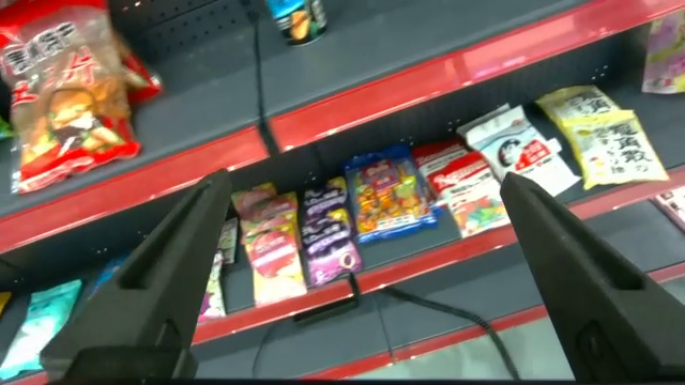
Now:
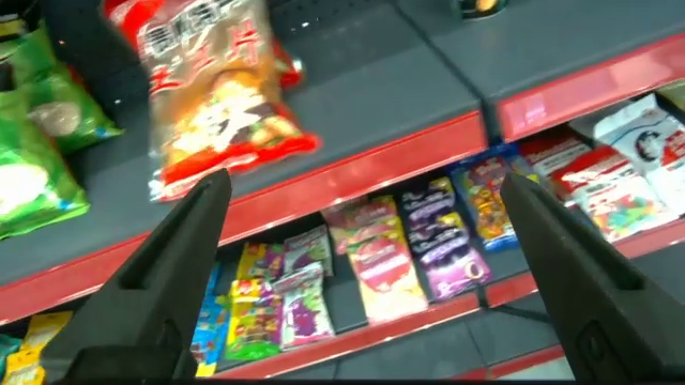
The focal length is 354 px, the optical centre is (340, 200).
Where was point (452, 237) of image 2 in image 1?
[336, 231]
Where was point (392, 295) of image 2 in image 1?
[276, 281]
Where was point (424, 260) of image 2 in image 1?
[310, 250]
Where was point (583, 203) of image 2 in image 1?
[449, 203]
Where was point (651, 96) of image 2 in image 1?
[519, 108]
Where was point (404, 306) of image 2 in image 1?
[285, 291]
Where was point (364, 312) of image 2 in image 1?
[253, 296]
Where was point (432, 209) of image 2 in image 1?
[326, 205]
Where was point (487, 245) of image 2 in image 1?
[361, 238]
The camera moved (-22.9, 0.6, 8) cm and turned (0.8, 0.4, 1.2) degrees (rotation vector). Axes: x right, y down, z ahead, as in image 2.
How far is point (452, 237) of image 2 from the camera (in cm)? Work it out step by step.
Same point in image 1: (336, 231)
Lens distortion: small
With the camera's turn undone = (336, 231) rotated by (-0.8, -0.4, -1.2) degrees = (334, 236)
Disparity in x = 334 - 452 = -118 px
Pixels from centre = 334 - 340 = -6 px
Depth = (focal length · move right - pixels from centre · move ahead) / disparity = (354 · (-22.9) - (-6) · 8) / (-118) = (-8106.6 - (-48)) / (-118) = -8058.6 / (-118) = 68.3 cm
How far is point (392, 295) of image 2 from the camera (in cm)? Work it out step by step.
Same point in image 1: (276, 281)
Lens distortion: small
With the camera's turn undone = (276, 281) rotated by (-0.8, -0.4, -1.2) degrees = (275, 288)
Disparity in x = 275 - 392 = -117 px
Pixels from centre = 275 - 340 = -65 px
Depth = (focal length · move right - pixels from centre · move ahead) / disparity = (354 · (-22.9) - (-65) · 8) / (-117) = (-8106.6 - (-520)) / (-117) = -7586.6 / (-117) = 64.8 cm
